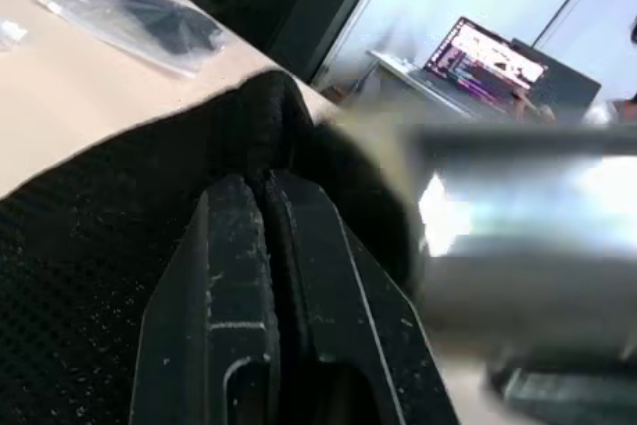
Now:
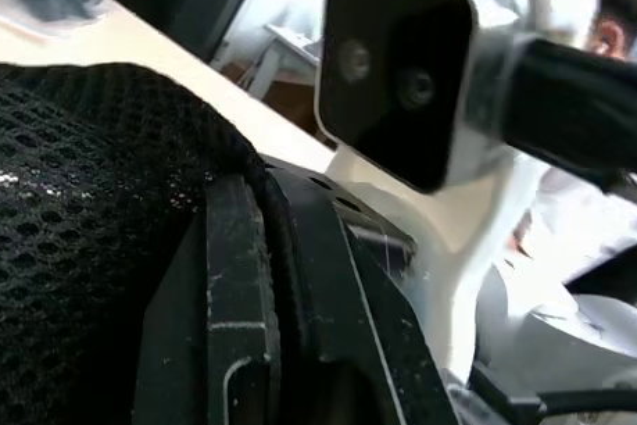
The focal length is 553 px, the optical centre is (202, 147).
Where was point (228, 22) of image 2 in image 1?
[328, 47]
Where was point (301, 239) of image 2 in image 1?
on the gripper
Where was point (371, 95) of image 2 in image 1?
out of view
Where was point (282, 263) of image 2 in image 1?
on the gripper
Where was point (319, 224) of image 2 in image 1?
on the gripper
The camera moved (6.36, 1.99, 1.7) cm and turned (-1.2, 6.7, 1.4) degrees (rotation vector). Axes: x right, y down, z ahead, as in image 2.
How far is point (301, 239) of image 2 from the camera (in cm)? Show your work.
In image 1: it moves with the camera, so can't triangulate
Estimated depth ≈ 7.0 cm
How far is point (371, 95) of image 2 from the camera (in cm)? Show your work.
In image 1: out of view, so can't triangulate
Estimated depth ≈ 11.4 cm
